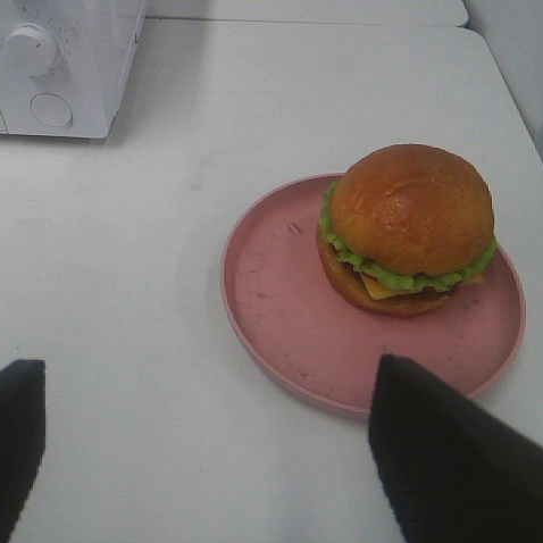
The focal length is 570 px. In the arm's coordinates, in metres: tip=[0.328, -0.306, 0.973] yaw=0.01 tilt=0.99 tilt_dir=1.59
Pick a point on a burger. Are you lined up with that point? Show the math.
Burger: at (409, 227)
Spot straight below the gripper: below the image
Error right in the image ≈ 0.130 m
Error up in the image ≈ 0.175 m
Image right, in the arm's axes = (cos(yaw), sin(yaw)) = (cos(0.01), sin(0.01)) = (1.000, 0.010)
Image up, in the arm's axes = (-sin(yaw), cos(yaw)) = (-0.010, 1.000)
Move = error right × image right + error up × image up = 0.130 × (1.000, 0.010) + 0.175 × (-0.010, 1.000) = (0.128, 0.176) m
New position = tip + move = (0.328, -0.306) + (0.128, 0.176) = (0.456, -0.130) m
Distance to move = √(0.128² + 0.176²) = 0.218 m
Lined up (within 0.02 m)? 0.218 ≥ 0.02, so no
